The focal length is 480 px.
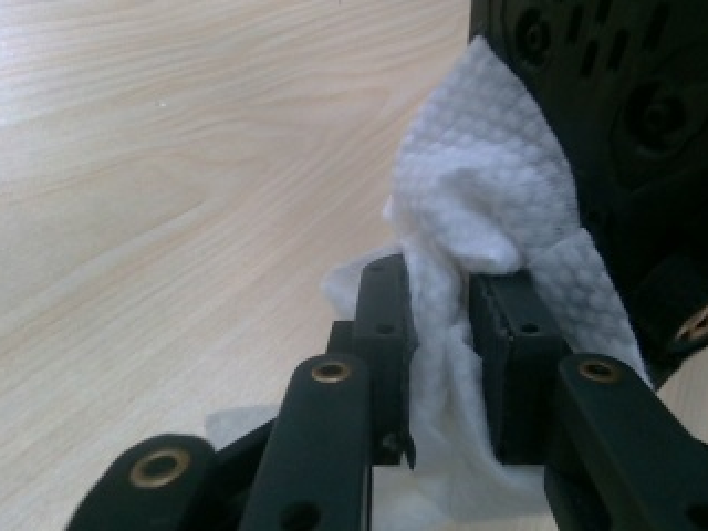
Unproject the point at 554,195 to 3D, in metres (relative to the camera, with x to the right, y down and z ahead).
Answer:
(0.035, -0.012, 0.082)

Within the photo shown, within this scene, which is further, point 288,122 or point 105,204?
point 288,122

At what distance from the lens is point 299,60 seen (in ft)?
0.801

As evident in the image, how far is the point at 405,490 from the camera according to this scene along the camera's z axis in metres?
0.099

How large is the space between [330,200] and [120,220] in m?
0.073

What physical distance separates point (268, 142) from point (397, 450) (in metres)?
0.150

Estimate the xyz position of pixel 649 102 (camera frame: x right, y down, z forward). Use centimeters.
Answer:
(4.2, -2.3, 6.4)

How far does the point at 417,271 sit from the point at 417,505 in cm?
4.9

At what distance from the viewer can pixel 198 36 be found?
22.9cm

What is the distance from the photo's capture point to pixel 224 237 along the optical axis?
0.534 feet

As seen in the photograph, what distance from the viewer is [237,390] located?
5.22 inches

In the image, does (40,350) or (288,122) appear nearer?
(40,350)

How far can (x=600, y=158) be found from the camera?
7.2cm

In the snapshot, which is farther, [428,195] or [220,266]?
[220,266]

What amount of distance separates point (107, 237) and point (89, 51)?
0.097 meters

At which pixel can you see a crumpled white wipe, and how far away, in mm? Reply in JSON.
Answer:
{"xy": [465, 175], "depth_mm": 90}

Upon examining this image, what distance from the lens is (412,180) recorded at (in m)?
0.100

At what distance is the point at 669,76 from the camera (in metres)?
0.067
